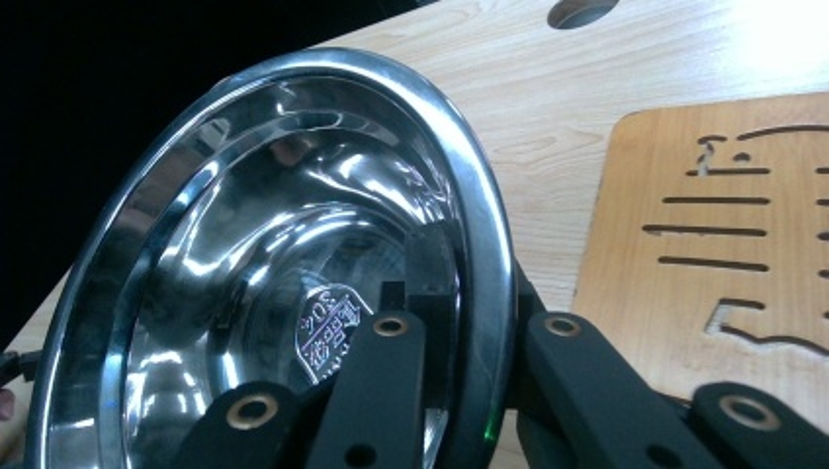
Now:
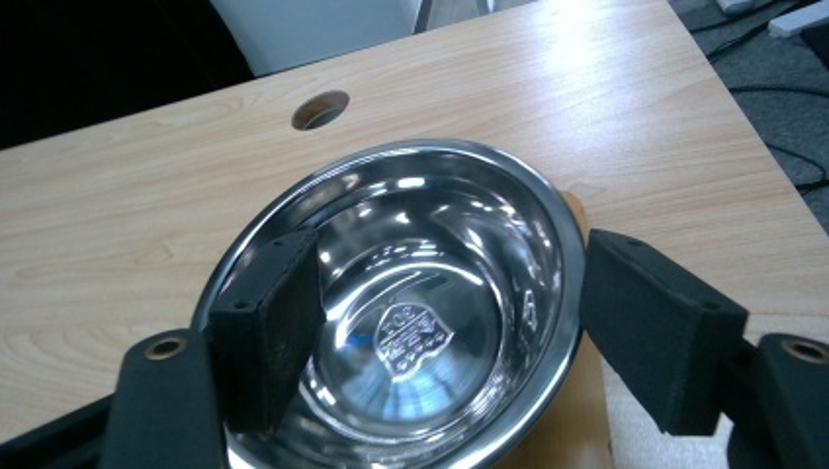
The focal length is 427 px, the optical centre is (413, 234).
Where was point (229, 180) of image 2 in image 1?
[488, 83]
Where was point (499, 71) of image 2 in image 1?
out of view
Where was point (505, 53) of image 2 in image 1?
out of view
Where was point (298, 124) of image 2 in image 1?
[552, 23]
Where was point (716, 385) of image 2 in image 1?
on the gripper
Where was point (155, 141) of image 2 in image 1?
[391, 52]
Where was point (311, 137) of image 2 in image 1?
[580, 35]
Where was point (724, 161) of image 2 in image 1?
out of view
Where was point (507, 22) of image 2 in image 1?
out of view
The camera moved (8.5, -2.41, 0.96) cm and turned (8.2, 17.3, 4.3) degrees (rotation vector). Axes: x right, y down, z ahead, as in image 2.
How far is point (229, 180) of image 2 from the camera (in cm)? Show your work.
Match in image 1: (488, 83)
Lens distortion: small
Without the rotation = (488, 83) rotated by (-8.2, -17.3, -4.3) degrees = (349, 149)
Shift in x = 349 - 229 = 120 px
Pixels from centre = 349 - 413 = -64 px
Depth = (focal length * move right - pixels from centre * move ahead) / shift = (427 * 8.5 - (-64) * 0.96) / 120 = (3629.5 - (-61.44)) / 120 = 3690.94 / 120 = 30.8 cm
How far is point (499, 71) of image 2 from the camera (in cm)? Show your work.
Match in image 1: out of view, so can't triangulate
Estimated depth: about 28.6 cm
